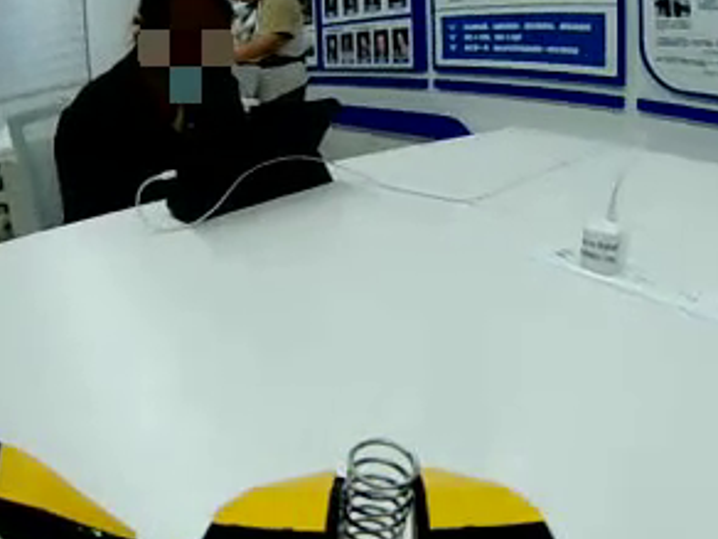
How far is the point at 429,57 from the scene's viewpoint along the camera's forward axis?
281.2 centimetres

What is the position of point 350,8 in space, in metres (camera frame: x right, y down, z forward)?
(-0.071, -1.766, 3.197)

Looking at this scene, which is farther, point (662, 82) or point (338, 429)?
point (662, 82)

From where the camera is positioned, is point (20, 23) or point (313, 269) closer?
point (313, 269)

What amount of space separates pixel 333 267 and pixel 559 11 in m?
2.18

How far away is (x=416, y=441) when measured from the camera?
249mm

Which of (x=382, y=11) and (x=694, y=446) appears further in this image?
(x=382, y=11)

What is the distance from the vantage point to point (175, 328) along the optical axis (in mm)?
362

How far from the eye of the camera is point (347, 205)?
617 mm

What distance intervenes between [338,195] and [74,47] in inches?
166.77

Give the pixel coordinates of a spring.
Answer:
(374, 515)

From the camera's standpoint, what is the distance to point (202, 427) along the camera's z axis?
0.26 meters

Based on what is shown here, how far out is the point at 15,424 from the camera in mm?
253

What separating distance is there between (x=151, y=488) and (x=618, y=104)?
2.30 meters

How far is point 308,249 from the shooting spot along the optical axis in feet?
1.62

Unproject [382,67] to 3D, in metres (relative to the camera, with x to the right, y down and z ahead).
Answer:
(0.145, -1.305, 3.170)

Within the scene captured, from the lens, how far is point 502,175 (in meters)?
0.71

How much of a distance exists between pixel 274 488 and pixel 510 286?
1.102 feet
